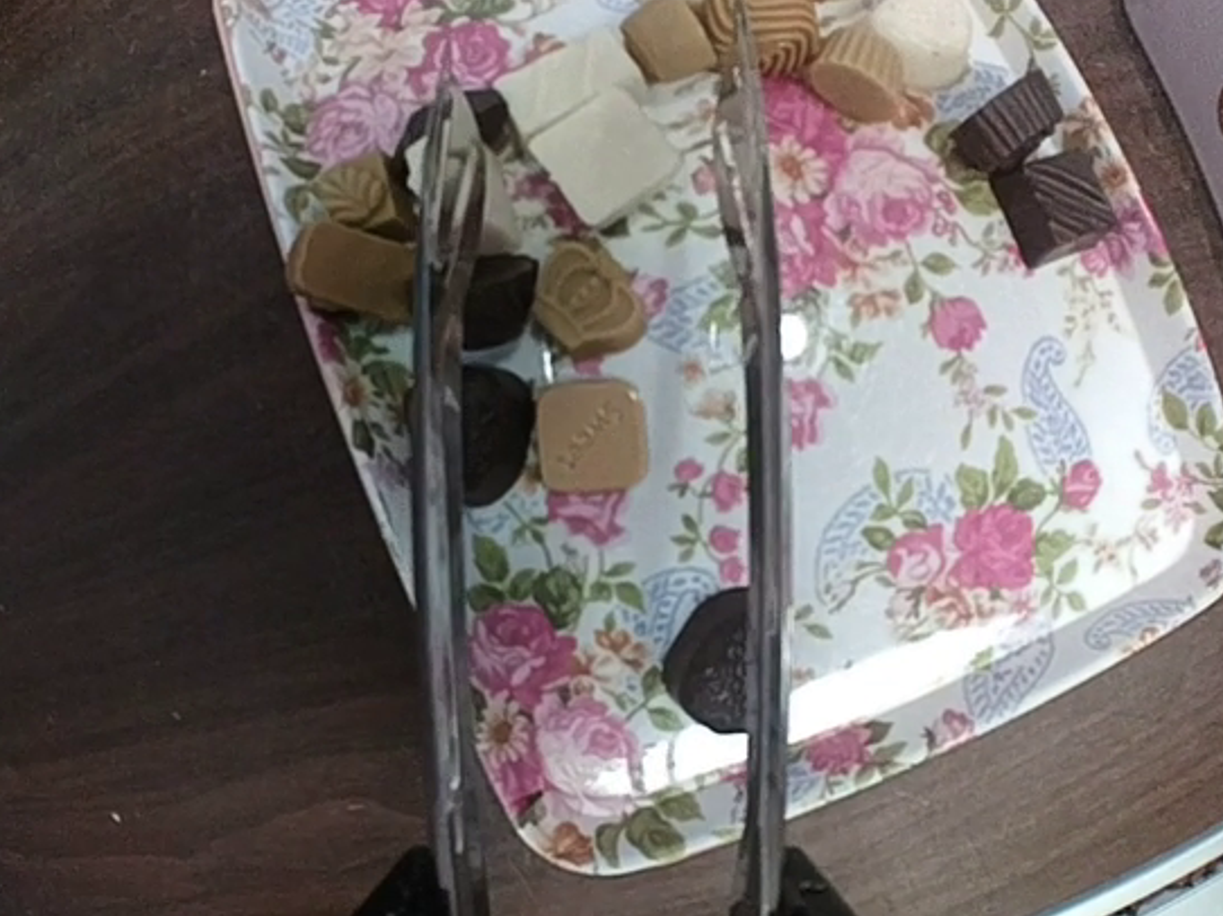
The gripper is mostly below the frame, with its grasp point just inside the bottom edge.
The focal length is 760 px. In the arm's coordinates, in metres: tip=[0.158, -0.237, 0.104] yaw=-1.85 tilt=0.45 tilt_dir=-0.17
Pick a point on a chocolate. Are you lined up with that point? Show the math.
Chocolate: pixel (1054, 199)
Spot straight below the gripper: (622, 712)
Offset right in the image ~ 0.108 m
Offset up in the image ~ 0.127 m
Image right, in the arm's axes = (cos(yaw), sin(yaw)) = (cos(-1.85), sin(-1.85)) = (-0.276, -0.961)
Image up, in the arm's axes = (-sin(yaw), cos(yaw)) = (0.961, -0.276)
Move = offset right * image right + offset up * image up = 0.108 * (-0.276, -0.961) + 0.127 * (0.961, -0.276) = (0.092, -0.139) m
New position = tip + move = (0.158, -0.237) + (0.092, -0.139) = (0.250, -0.376) m
Length of the move = sqrt(0.092**2 + (-0.139)**2) = 0.167 m
Lined up (within 0.02 m)? 0.167 >= 0.02, so no
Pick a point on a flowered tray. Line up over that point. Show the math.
Flowered tray: pixel (1018, 474)
Spot straight below the gripper: (622, 712)
Offset right in the image ~ 0.101 m
Offset up in the image ~ 0.058 m
Image right, in the arm's axes = (cos(yaw), sin(yaw)) = (cos(-1.85), sin(-1.85)) = (-0.276, -0.961)
Image up, in the arm's axes = (-sin(yaw), cos(yaw)) = (0.961, -0.276)
Move = offset right * image right + offset up * image up = 0.101 * (-0.276, -0.961) + 0.058 * (0.961, -0.276) = (0.028, -0.113) m
New position = tip + move = (0.158, -0.237) + (0.028, -0.113) = (0.186, -0.350) m
Length of the move = sqrt(0.028**2 + (-0.113)**2) = 0.116 m
Lined up before moving (within 0.02 m)? 0.116 >= 0.02, so no
